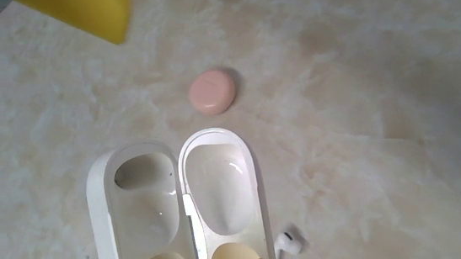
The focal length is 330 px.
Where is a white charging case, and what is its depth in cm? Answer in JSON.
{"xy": [180, 222], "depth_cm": 9.5}
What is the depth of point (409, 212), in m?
0.26
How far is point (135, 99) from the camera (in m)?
0.38
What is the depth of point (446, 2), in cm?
31.8
